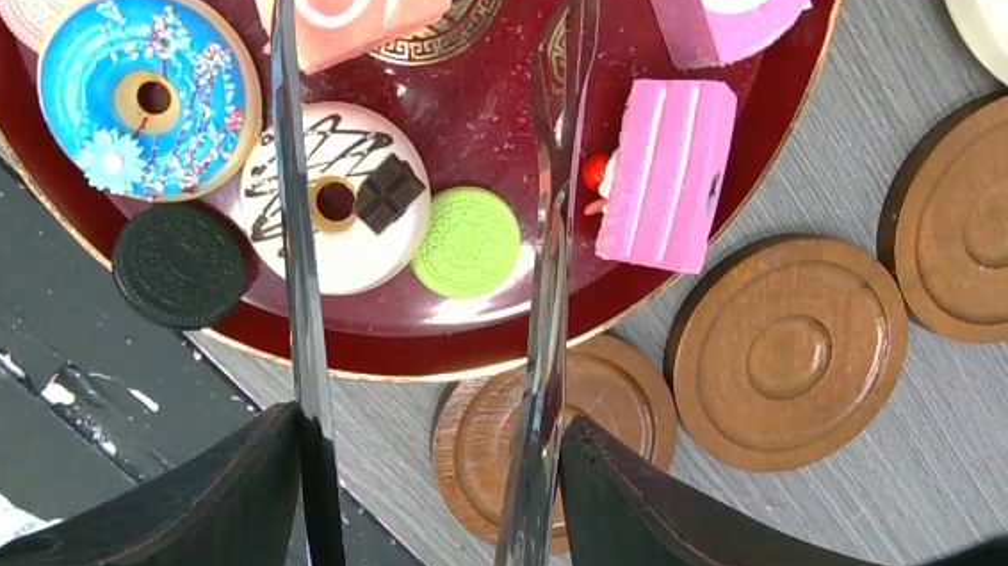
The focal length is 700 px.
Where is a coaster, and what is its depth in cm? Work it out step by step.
Pixel: (788, 340)
Edge pixels: (697, 440), (876, 262)
Apparent size = sqrt((876 - 697)^2 + (440 - 262)^2) = 252 px
Real size: about 10.6 cm
Depth = focal length * real size / apparent size = 700 * 10.6 / 252 = 29.4 cm
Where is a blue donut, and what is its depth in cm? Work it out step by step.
Pixel: (146, 77)
Edge pixels: (68, 154), (232, 31)
Apparent size = sqrt((232 - 68)^2 + (154 - 31)^2) = 205 px
Real size: about 6.4 cm
Depth = focal length * real size / apparent size = 700 * 6.4 / 205 = 21.9 cm
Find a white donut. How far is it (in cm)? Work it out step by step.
Pixel: (349, 139)
Edge pixels: (361, 107), (379, 283)
Apparent size = sqrt((379 - 361)^2 + (283 - 107)^2) = 177 px
Real size: about 6.0 cm
Depth = focal length * real size / apparent size = 700 * 6.0 / 177 = 23.7 cm
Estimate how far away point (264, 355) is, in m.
0.258
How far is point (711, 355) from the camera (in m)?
0.300
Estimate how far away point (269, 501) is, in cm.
12.5
